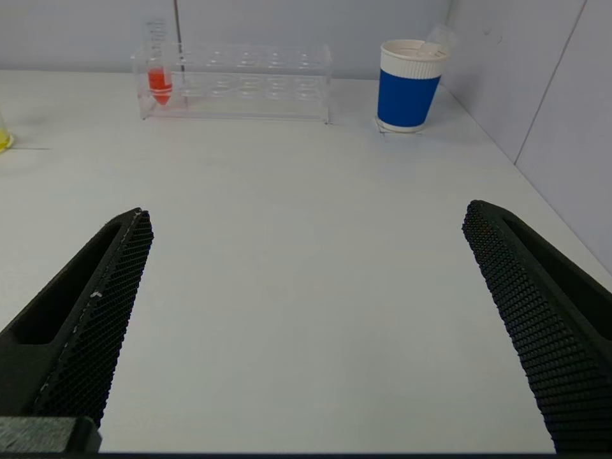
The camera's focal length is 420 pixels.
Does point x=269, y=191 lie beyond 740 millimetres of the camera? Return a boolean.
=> False
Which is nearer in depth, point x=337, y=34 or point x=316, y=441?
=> Point x=316, y=441.
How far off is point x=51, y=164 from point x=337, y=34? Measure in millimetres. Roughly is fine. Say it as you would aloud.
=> Four hundred fifty-three millimetres.
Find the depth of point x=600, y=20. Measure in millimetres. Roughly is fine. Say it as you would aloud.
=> Three hundred fifty-five millimetres.
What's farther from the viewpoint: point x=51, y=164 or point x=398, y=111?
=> Point x=398, y=111.
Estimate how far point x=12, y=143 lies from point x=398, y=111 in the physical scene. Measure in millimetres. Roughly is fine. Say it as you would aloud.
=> Four hundred forty-four millimetres.
